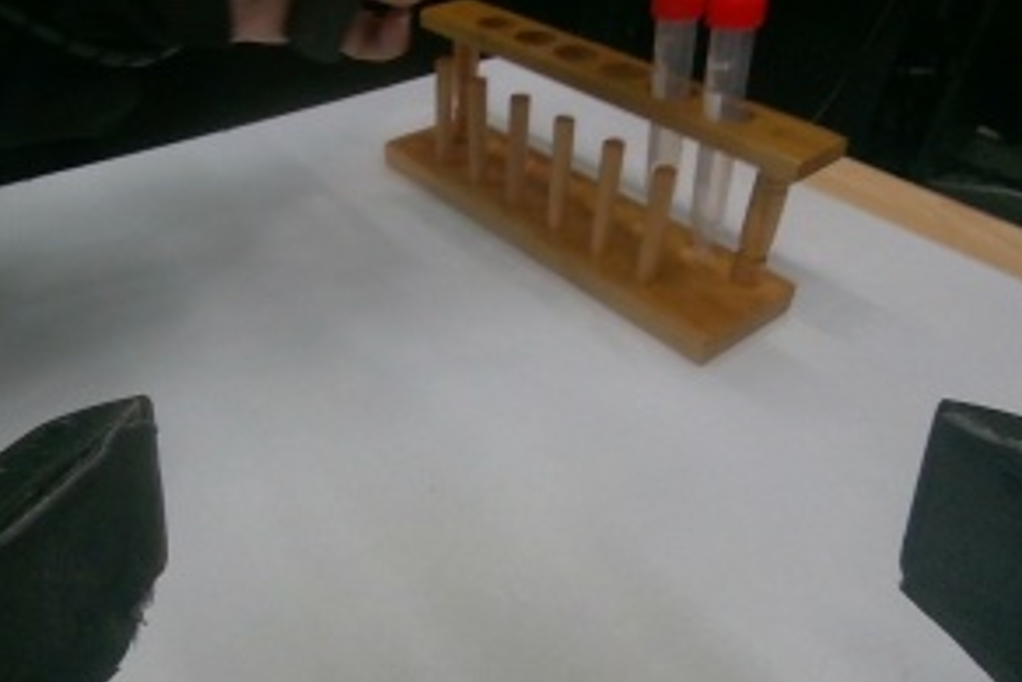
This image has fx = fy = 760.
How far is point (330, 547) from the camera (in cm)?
25.9
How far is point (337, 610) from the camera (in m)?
0.24
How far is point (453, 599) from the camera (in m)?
0.24
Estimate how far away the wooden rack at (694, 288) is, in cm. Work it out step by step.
Physical size: about 10.3 cm
Edges: (562, 275), (640, 65)
Size in the image = sqrt((640 - 562)^2 + (275 - 65)^2) = 224 px
Distance = focal length * physical size / size in the image = 760 * 10.3 / 224 = 34.9 cm
